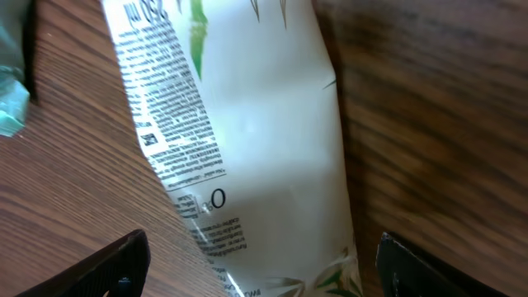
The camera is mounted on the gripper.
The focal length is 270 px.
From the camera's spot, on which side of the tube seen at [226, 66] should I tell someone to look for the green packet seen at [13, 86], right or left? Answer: left
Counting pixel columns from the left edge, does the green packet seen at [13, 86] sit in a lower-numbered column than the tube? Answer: yes
